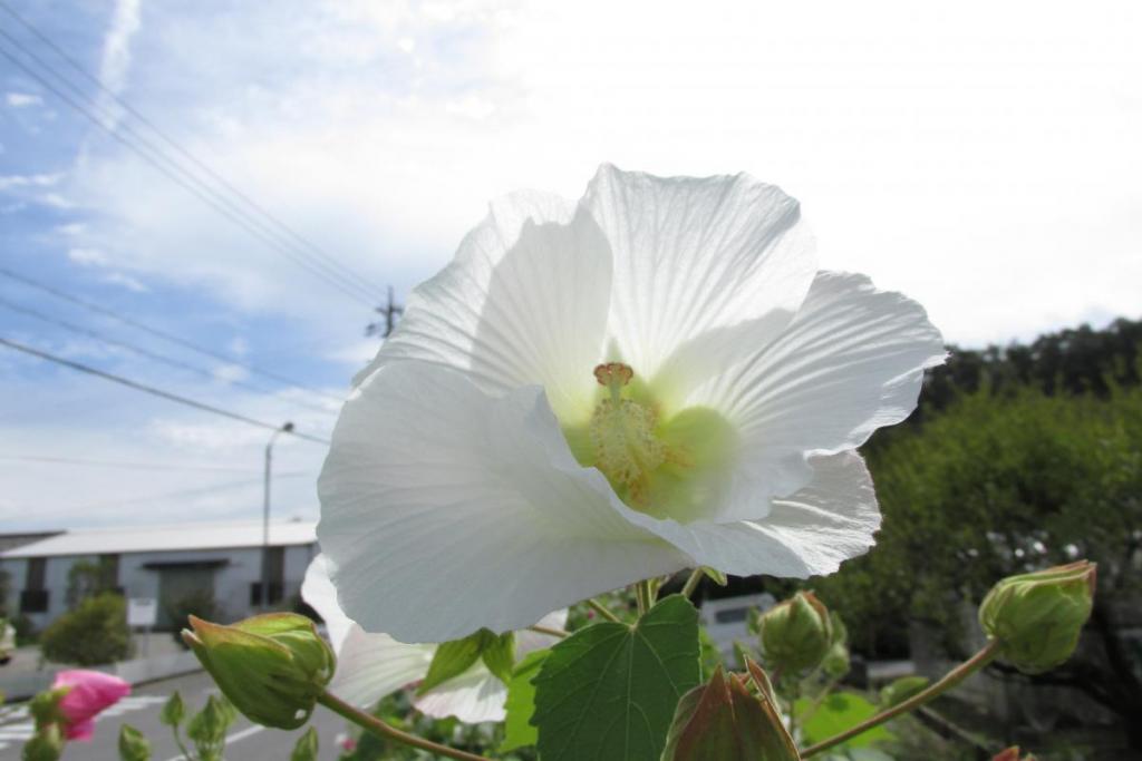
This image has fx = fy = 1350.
Need the camera-distance difference: the flower stamen at <625, 436> minus the white flower petal at <465, 511>. Use metres. Number only.
0.042
Measure the white flower petal at <465, 511> to the flower bud at <267, 665>, straight line. Use metres. Number only.
0.059
Depth estimate for the flower bud at <267, 665>, please. Use metres. Number only.
0.261
Estimate the distance between the camera and the spot at pixel <402, 485>. Use metres. Number only.
0.234
Can you tell how far the spot at pixel <364, 513> is from the camera, in metres? Number only.
0.231
